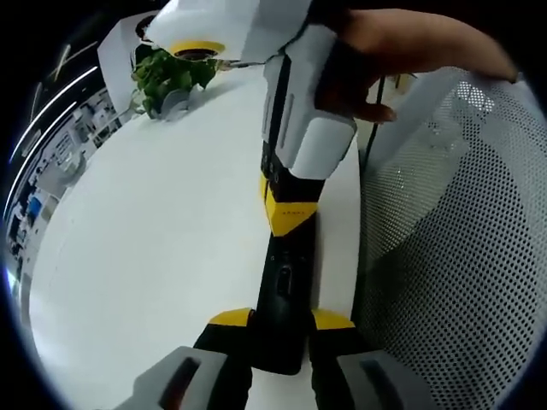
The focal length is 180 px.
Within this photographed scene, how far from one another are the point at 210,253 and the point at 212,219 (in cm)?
4.0

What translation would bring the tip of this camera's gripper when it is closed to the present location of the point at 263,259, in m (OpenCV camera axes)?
(-0.014, -0.016, 0.029)

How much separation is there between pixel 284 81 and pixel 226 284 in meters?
0.153

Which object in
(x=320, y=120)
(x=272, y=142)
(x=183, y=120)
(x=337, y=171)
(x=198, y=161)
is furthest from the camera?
(x=183, y=120)

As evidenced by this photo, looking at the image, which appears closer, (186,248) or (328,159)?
(328,159)

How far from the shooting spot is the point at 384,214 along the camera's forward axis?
165mm

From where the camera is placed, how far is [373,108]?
0.096 metres

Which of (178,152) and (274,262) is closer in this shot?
(274,262)

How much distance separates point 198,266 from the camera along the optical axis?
5.96 inches

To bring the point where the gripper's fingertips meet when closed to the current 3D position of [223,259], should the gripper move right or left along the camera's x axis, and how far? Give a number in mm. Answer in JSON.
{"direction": "left", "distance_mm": 52}

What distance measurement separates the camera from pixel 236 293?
0.137 m

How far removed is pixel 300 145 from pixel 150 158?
364 millimetres

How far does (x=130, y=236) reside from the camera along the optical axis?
17.5cm

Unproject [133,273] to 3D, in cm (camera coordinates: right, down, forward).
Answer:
(-17.0, 6.2, 14.6)

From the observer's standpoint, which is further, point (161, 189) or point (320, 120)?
point (161, 189)

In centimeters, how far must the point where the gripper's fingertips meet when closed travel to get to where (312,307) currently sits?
3.0

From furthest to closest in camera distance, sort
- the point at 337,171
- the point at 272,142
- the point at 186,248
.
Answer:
the point at 337,171, the point at 186,248, the point at 272,142

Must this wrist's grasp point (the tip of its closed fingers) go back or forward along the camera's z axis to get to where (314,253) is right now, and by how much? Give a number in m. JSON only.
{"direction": "forward", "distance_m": 0.022}

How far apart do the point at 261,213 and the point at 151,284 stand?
14.0 cm

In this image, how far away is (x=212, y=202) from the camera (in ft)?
0.638

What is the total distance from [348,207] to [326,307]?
10.1 cm

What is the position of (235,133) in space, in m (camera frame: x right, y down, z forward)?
(-0.084, -0.151, 0.286)

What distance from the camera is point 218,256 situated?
15.7 cm

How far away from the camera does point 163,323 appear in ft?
0.388

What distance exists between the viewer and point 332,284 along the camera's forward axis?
5.32 inches

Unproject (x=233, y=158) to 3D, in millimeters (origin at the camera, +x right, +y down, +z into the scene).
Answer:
(-70, -87, 240)

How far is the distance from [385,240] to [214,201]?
0.612ft
